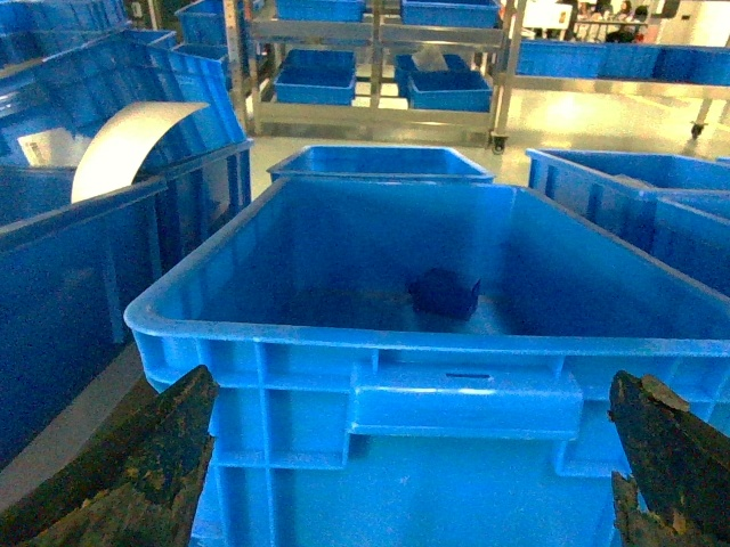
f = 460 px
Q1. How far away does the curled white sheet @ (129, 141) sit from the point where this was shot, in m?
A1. ~0.52m

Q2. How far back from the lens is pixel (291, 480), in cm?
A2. ~24cm

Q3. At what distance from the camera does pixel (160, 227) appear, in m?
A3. ~0.58m

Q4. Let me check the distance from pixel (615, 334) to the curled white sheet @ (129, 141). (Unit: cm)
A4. ~53cm

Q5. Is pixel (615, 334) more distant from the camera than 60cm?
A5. no

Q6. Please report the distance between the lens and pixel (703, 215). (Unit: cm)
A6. ~48cm

